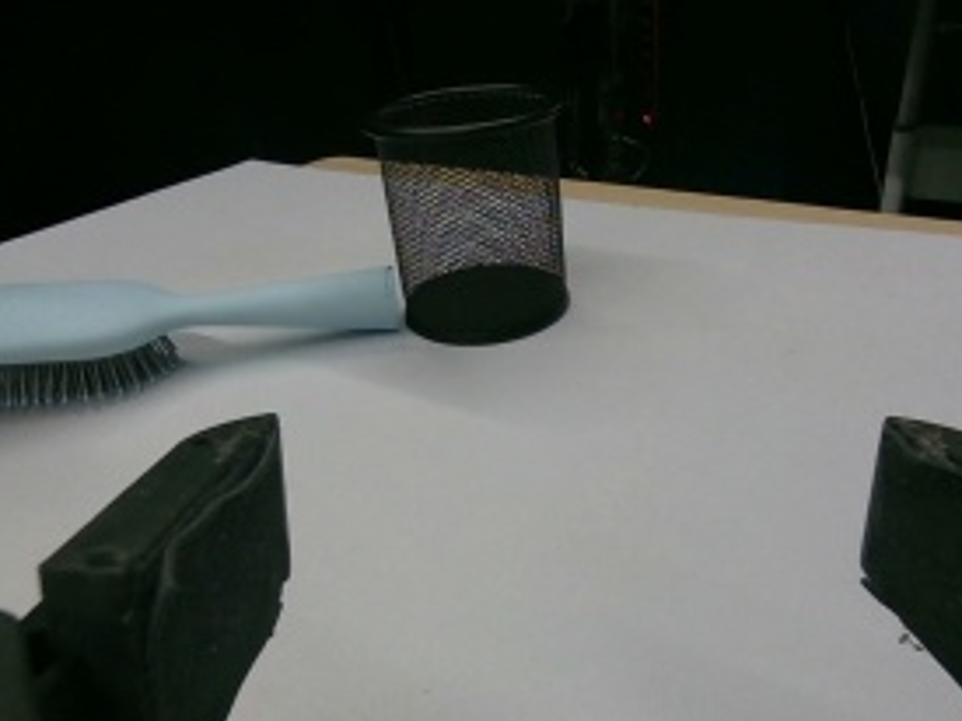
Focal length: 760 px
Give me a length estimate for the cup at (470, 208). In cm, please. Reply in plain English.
Tip to tip, the cup at (470, 208) measures about 12.5 centimetres.
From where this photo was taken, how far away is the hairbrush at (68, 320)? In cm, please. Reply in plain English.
From the lens, the hairbrush at (68, 320) is about 32.5 centimetres away.
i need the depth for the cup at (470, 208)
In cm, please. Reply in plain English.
The range from the camera to the cup at (470, 208) is 32.0 centimetres.
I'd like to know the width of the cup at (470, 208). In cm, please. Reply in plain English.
To fit around the cup at (470, 208), the fingers should spread 7.7 centimetres.
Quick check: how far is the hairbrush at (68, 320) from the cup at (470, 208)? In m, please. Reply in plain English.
The distance from the hairbrush at (68, 320) to the cup at (470, 208) is 0.179 metres.
